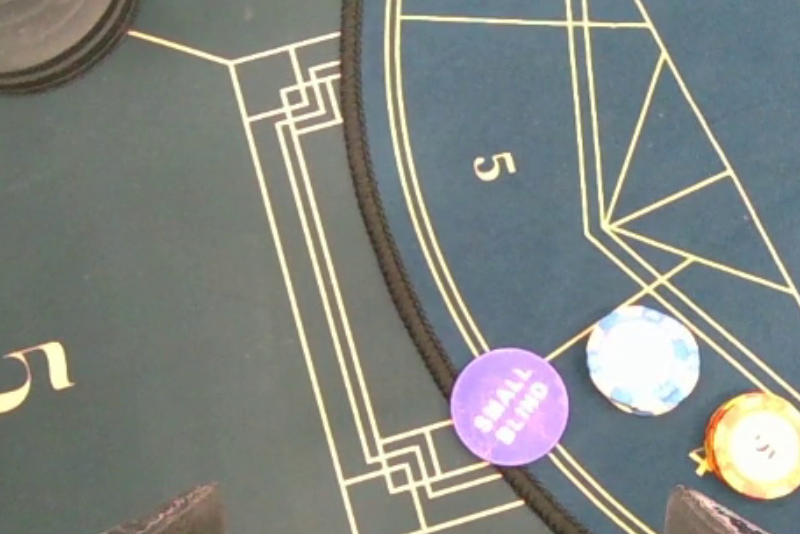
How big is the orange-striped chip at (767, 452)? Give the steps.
True size ≈ 4.2 cm
Endpoints: (721, 406), (798, 483)
Size in the image = √((798 − 721)² + (483 − 406)²) = 109 px
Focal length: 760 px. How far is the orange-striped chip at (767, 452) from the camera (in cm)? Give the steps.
Distance from the camera = focal length × true size / size in the image = 760 × 4.2 / 109 = 29.3 cm
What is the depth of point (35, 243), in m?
0.318
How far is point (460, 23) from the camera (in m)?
0.329
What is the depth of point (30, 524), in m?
0.303
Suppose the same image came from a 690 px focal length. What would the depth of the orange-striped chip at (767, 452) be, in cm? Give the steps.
Distance from the camera = focal length × true size / size in the image = 690 × 4.2 / 109 = 26.6 cm
